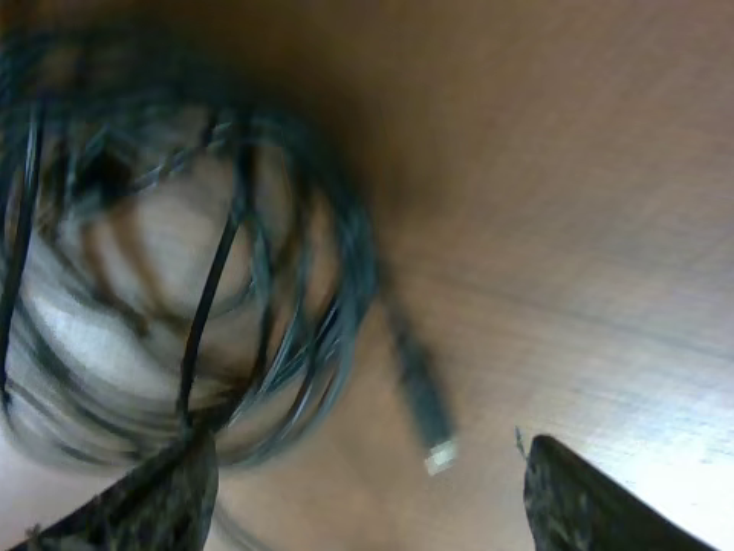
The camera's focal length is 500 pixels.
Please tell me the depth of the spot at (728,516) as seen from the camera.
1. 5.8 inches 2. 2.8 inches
1.
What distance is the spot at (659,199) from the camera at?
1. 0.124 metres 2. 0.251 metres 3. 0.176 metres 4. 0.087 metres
1.
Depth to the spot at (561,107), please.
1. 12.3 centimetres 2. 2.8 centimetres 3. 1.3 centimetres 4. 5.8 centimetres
1.
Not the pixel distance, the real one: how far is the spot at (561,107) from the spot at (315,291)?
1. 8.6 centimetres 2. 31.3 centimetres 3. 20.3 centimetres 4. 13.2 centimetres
1.
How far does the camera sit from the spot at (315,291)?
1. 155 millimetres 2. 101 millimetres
1.
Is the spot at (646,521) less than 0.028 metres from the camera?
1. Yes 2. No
2.
